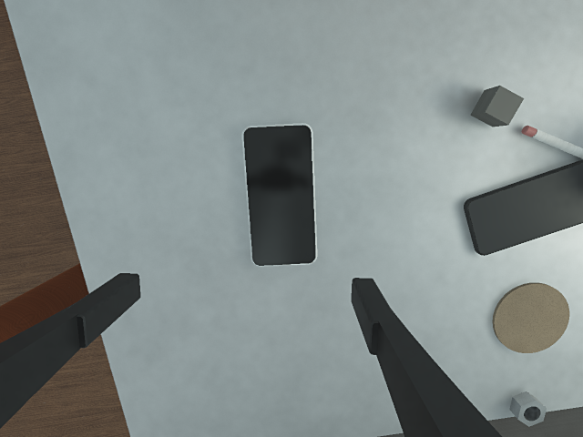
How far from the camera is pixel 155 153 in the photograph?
0.381 metres

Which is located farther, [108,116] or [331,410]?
[331,410]

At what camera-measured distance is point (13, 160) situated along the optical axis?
1.220 m

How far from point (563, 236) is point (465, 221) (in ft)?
0.381

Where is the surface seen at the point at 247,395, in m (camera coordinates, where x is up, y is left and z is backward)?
(-0.223, 0.056, -0.439)

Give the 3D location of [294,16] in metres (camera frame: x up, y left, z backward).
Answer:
(0.206, -0.003, -0.356)

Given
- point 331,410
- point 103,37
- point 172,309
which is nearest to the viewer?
point 103,37

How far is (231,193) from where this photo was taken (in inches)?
15.36

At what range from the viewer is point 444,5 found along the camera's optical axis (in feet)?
1.167

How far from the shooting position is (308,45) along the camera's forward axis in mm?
362

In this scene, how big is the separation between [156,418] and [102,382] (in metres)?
1.178

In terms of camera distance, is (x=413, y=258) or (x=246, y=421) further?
(x=246, y=421)

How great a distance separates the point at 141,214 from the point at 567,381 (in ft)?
1.835

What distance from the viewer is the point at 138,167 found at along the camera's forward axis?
1.259ft

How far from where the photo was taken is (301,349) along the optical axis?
0.427 m

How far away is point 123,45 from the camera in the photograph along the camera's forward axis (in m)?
0.360

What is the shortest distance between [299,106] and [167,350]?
32.8 cm
